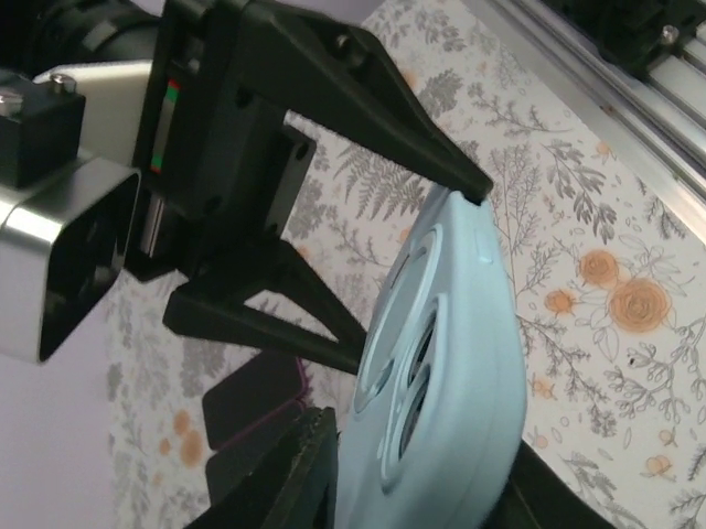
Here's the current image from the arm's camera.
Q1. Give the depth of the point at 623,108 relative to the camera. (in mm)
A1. 377 millimetres

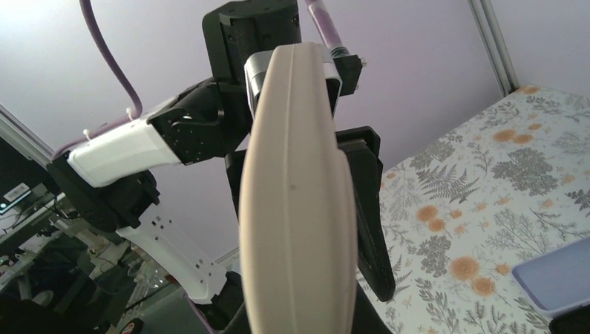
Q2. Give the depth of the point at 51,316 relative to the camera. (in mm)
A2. 1367 millimetres

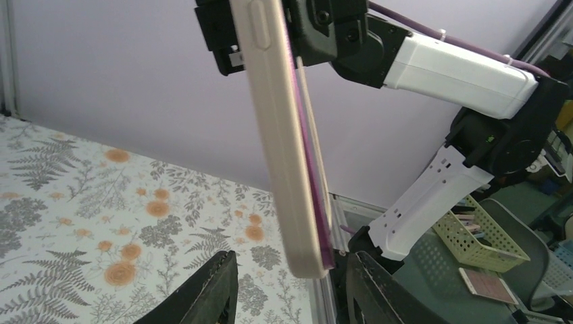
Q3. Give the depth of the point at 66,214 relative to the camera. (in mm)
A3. 477 millimetres

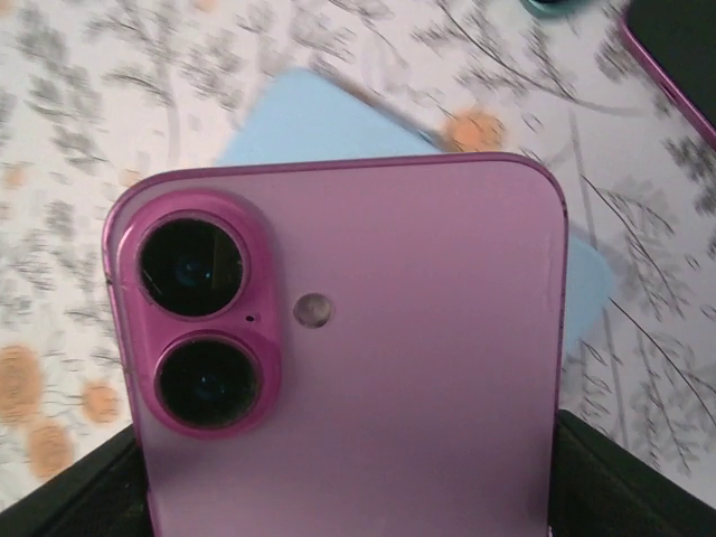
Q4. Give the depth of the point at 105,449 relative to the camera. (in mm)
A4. 76 millimetres

